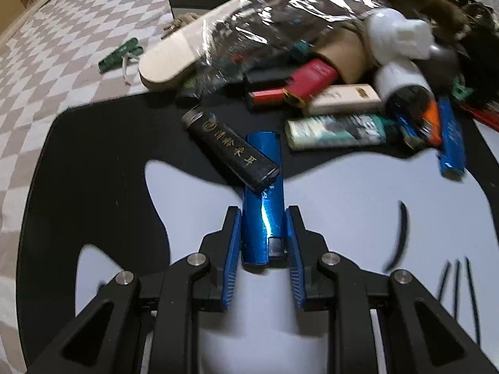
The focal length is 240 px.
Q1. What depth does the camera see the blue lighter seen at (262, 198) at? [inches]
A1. The camera is 5 in from the blue lighter seen at (262, 198).

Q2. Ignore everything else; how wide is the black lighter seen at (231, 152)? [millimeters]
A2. I'd estimate 18 mm.

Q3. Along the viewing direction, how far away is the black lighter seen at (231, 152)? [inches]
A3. That's 5 in.

